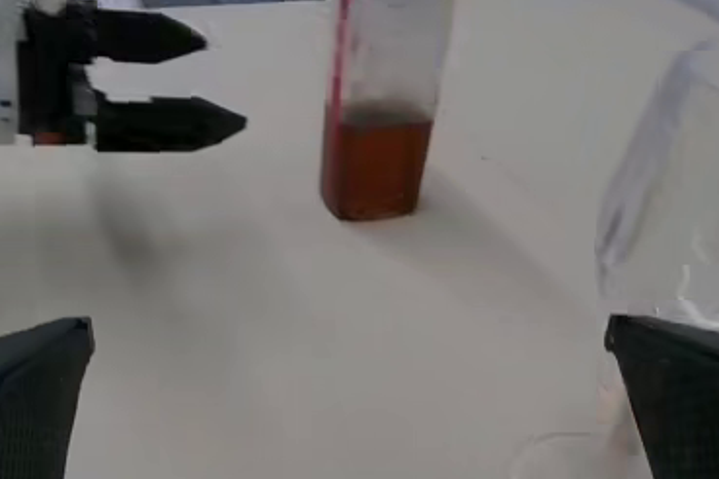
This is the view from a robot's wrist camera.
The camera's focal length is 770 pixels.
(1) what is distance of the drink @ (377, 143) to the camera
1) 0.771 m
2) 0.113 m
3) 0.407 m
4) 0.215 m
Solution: 3
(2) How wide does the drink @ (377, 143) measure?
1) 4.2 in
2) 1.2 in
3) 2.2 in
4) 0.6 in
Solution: 3
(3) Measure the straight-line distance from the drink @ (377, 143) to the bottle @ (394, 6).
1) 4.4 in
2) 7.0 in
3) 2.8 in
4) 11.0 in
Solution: 3
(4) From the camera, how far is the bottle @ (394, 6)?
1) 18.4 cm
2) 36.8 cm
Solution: 2
